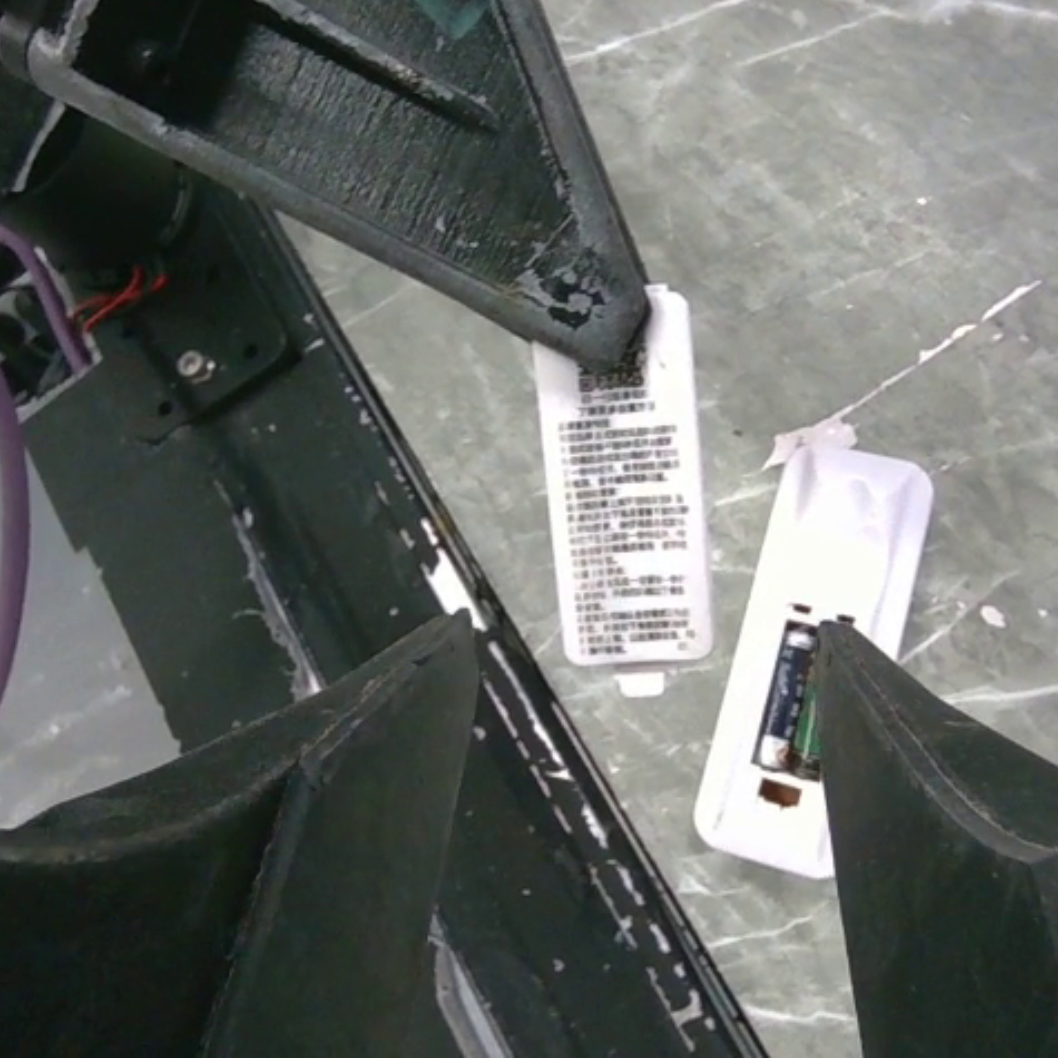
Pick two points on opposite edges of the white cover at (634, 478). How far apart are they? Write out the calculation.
True size: about 2.4 cm
Edges: (547, 486), (702, 472)
Size in the image = sqrt((702 - 547)^2 + (486 - 472)^2) = 156 px
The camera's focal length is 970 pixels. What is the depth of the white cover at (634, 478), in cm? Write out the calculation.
Depth = focal length * true size / size in the image = 970 * 2.4 / 156 = 14.9 cm
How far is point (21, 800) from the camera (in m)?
0.346
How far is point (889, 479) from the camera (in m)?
0.306
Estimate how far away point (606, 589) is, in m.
0.148
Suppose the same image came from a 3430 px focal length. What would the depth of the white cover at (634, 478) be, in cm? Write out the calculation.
Depth = focal length * true size / size in the image = 3430 * 2.4 / 156 = 52.8 cm
